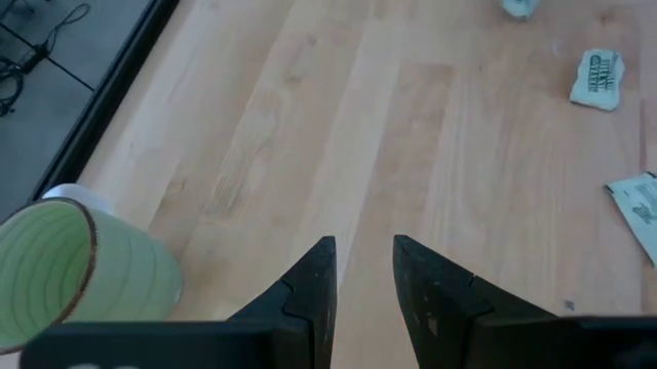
**Question:** Drag the round light-green cup horizontally toward the nearest side edge of the frame. Which of its sides is at the front, left or right?
**Answer:** Left.

**Question:** Suppose the pale green sachet at <601, 71> and the round light-green cup swapped spots. In the image, which side of the round light-green cup would the pale green sachet at <601, 71> then be on: right or left?
**Answer:** Left.

**Question:** With one ping from a sonar on the camera, would it pick up the echo off the round light-green cup before the one off the pale green sachet at <601, 71>?
**Answer:** Yes.

